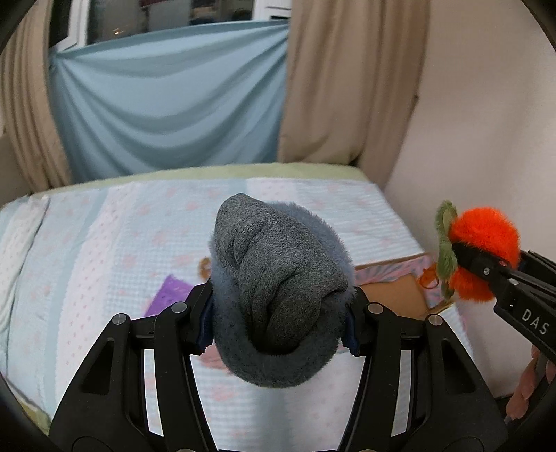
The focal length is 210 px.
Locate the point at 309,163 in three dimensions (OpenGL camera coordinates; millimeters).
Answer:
(147, 246, -942)

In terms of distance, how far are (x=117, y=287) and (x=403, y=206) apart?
46.81 inches

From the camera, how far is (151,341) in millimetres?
62

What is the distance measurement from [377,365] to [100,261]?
2.360 feet

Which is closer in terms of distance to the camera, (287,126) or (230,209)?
(230,209)

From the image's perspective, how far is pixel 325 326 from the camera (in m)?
0.08

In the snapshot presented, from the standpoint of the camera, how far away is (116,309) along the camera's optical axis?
392mm

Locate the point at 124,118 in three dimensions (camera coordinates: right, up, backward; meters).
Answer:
(-0.724, 0.472, -0.741)

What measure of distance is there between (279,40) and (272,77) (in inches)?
7.25

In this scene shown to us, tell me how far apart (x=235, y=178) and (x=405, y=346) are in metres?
0.81

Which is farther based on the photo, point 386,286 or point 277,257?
point 386,286

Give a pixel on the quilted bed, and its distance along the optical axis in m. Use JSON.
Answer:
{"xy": [104, 250], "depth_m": 0.507}

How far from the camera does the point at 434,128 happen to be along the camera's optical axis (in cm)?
68.2

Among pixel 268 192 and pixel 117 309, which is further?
pixel 268 192

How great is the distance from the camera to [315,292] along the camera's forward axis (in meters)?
0.08

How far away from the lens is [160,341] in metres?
0.06

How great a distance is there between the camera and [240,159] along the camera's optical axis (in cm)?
105.0

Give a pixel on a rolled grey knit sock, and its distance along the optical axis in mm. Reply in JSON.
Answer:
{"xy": [278, 289], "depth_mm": 80}

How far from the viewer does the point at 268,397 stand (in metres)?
0.32
